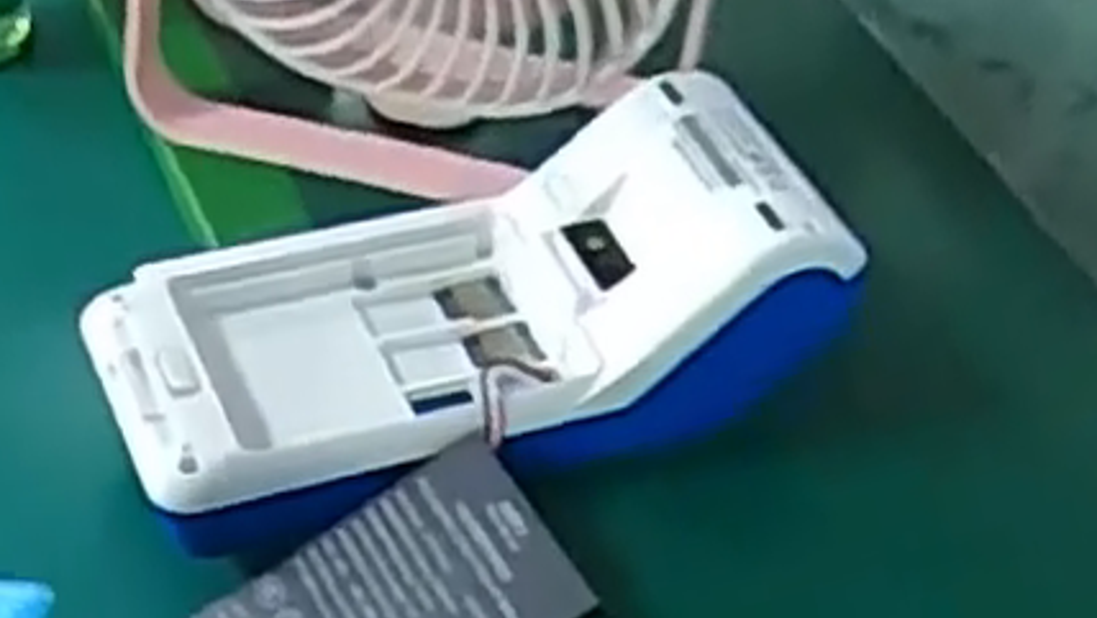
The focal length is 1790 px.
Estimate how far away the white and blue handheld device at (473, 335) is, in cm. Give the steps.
Opposite edges: (126, 459), (826, 201)
Real span ≈ 18.9 cm
Span in the image = √((826 - 126)² + (459 - 201)²) = 746 px
Distance = focal length × real span / span in the image = 1790 × 18.9 / 746 = 45.3 cm
